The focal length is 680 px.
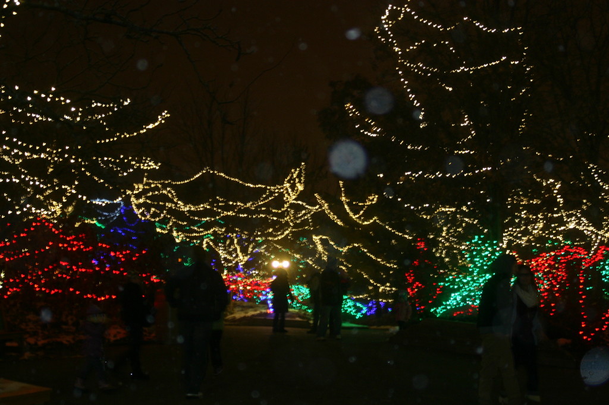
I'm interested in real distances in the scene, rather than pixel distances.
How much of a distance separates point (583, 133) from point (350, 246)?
13213mm

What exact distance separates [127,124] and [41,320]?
567 centimetres

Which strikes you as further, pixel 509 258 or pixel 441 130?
pixel 441 130

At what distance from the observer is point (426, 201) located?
23422 mm

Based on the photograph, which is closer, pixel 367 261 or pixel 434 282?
pixel 434 282

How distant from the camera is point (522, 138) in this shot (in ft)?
65.7

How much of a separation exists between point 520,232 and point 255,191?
696 inches

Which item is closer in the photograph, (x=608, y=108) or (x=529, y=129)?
(x=608, y=108)

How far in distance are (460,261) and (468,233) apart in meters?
1.42

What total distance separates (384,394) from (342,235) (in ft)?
76.4

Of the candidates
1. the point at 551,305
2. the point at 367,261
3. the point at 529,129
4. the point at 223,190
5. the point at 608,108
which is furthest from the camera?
the point at 223,190

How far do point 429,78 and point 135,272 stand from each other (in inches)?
558

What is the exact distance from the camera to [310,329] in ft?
68.0

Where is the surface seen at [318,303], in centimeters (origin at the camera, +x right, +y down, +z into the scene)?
(36, 261, 1767)

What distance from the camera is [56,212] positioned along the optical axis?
59.0 ft

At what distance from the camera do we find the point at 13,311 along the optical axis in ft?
46.4

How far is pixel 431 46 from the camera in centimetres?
2127

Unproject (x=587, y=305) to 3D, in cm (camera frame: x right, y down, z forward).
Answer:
(531, 193, 1278)

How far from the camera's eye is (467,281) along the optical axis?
21.1m

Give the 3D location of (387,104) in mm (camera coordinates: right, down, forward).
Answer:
(3058, -3605, 25125)

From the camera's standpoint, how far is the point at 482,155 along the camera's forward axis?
68.6ft

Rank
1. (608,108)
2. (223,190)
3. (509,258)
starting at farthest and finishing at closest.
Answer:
(223,190) → (608,108) → (509,258)

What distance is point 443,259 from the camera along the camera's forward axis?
23078 millimetres
